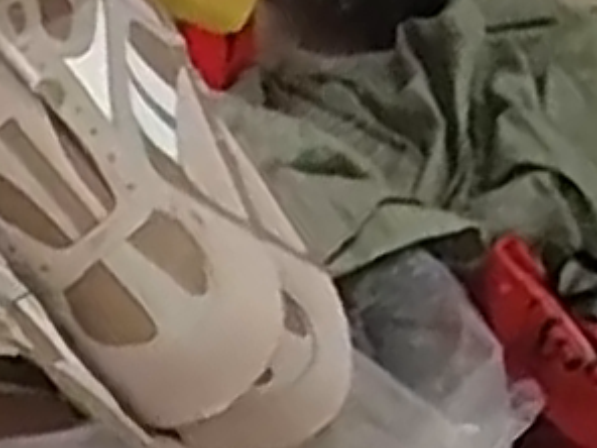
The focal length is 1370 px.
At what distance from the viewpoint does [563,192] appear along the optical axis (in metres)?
1.01

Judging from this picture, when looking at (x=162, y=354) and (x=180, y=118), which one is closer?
(x=162, y=354)

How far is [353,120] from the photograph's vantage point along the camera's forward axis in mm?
1128

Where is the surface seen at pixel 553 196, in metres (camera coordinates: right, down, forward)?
(0.180, -0.019, 1.002)

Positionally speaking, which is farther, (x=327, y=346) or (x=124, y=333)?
(x=327, y=346)

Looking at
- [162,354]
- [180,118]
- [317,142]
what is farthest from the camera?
[317,142]

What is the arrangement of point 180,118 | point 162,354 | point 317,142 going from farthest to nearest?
point 317,142 > point 180,118 > point 162,354

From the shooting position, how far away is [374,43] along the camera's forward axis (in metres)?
1.27

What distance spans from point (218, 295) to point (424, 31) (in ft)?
1.94

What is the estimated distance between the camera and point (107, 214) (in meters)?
0.62

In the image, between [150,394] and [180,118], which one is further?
[180,118]

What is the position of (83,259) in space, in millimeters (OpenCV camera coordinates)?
(-96, 16, 609)

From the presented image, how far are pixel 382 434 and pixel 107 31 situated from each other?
0.24 meters

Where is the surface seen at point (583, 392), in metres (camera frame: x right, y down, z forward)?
(0.148, 0.088, 0.734)

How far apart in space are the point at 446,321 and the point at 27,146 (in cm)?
27.1

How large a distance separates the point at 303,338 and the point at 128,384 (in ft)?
0.33

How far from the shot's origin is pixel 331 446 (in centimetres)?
67.0

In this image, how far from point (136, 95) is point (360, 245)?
0.707 ft

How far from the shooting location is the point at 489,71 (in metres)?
1.18

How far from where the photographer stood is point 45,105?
62.3 centimetres

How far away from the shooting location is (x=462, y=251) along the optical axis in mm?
839

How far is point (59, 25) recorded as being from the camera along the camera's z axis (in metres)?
0.65

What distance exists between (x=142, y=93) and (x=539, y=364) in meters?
0.26
